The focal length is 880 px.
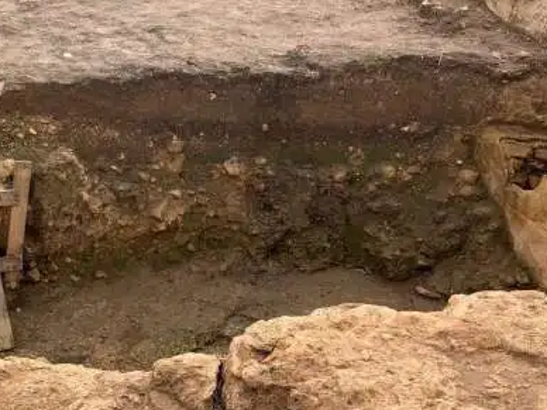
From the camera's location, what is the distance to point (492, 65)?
557 cm

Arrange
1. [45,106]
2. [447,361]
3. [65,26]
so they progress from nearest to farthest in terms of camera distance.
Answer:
[447,361] → [45,106] → [65,26]

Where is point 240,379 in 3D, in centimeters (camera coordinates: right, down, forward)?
(-8, 43, 216)

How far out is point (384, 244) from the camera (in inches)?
219

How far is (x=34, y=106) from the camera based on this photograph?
16.2 feet

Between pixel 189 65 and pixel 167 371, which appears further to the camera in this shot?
pixel 189 65

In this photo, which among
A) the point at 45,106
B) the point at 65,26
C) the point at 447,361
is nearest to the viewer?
the point at 447,361

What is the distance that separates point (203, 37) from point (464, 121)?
176cm

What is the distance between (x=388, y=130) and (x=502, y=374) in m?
3.48

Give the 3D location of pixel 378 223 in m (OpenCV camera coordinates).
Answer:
(0.66, 0.12, 5.57)

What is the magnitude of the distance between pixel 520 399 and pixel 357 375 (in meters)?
0.39

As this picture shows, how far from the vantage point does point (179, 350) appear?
499cm

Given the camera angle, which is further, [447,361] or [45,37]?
[45,37]

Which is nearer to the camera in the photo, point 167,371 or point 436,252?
point 167,371

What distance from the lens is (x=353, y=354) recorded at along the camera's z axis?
2.18 m

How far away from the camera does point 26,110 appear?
4.93 metres

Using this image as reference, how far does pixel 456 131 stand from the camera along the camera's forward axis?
5.62 meters

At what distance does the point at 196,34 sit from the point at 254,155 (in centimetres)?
101

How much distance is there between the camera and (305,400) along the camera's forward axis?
205 centimetres

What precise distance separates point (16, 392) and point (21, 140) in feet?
9.60

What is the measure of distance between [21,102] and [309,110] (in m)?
1.67

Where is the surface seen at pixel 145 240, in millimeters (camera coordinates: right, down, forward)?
(-757, 210, 5256)

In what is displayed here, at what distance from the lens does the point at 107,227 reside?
513cm
